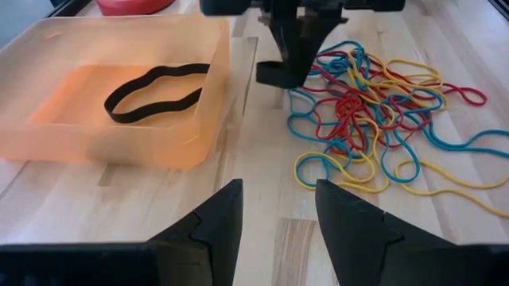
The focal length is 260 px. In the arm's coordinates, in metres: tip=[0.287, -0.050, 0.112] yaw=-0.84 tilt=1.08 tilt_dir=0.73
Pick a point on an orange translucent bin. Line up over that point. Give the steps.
Orange translucent bin: at (75, 56)
Where the gripper would land: (272, 269)
Gap right in the image ≈ -0.267 m
Gap up in the image ≈ 0.273 m
Image right, in the arm's axes = (cos(yaw), sin(yaw)) = (cos(-0.84), sin(-0.84)) = (0.667, -0.745)
Image up, in the arm's axes = (-sin(yaw), cos(yaw)) = (0.745, 0.667)
Move = gap right · image right + gap up · image up = -0.267 · (0.667, -0.745) + 0.273 · (0.745, 0.667) = (0.025, 0.381) m
New position = tip + move = (0.287, -0.050) + (0.025, 0.381) = (0.312, 0.331) m
Distance to move = √(0.025² + 0.381²) = 0.382 m
Lined up to begin with (within 0.02 m)? 0.382 ≥ 0.02, so no
